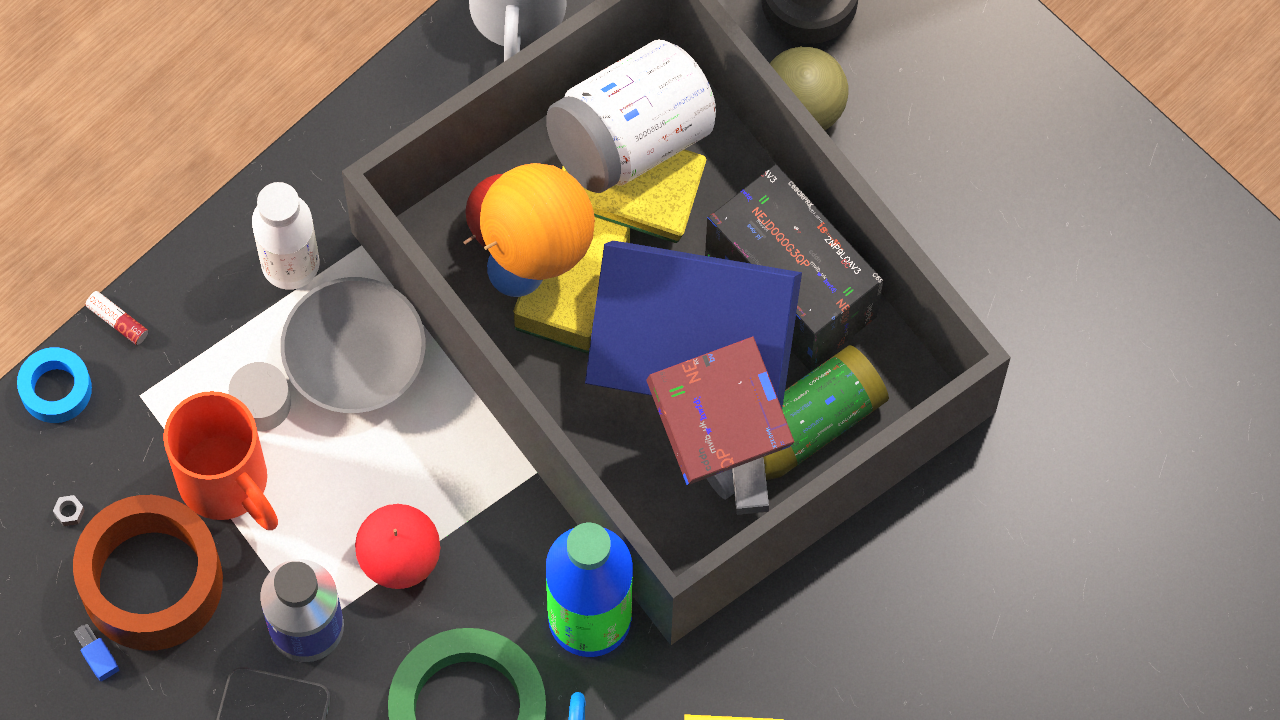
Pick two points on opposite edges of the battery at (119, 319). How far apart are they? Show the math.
True span ≈ 5.3 cm
Endpoints: (89, 296), (143, 338)
Apparent span = sqrt((143 - 89)^2 + (338 - 296)^2) = 68 px
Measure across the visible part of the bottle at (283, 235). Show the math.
True span ≈ 4.2 cm
Endpoints: (256, 241), (313, 230)
Apparent span = sqrt((313 - 256)^2 + (241 - 230)^2) = 58 px
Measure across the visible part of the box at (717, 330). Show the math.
True span ≈ 14.5 cm
Endpoints: (595, 312), (791, 341)
Apparent span = sqrt((791 - 595)^2 + (341 - 312)^2) = 198 px
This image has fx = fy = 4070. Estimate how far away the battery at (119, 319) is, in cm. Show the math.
Depth = focal length * true span / apparent span = 4070 * 5.3 / 68 = 317.2 cm
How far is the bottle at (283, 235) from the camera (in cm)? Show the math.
Depth = focal length * true span / apparent span = 4070 * 4.2 / 58 = 294.7 cm
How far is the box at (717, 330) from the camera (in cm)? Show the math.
Depth = focal length * true span / apparent span = 4070 * 14.5 / 198 = 298.1 cm
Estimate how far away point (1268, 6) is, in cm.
406.8
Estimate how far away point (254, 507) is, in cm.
295.1
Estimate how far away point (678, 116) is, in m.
2.945
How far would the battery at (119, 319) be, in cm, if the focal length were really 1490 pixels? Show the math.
Depth = focal length * true span / apparent span = 1490 * 5.3 / 68 = 116.1 cm
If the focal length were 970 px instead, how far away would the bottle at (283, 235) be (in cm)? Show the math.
Depth = focal length * true span / apparent span = 970 * 4.2 / 58 = 70.2 cm
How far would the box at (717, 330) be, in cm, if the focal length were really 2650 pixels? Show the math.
Depth = focal length * true span / apparent span = 2650 * 14.5 / 198 = 194.1 cm
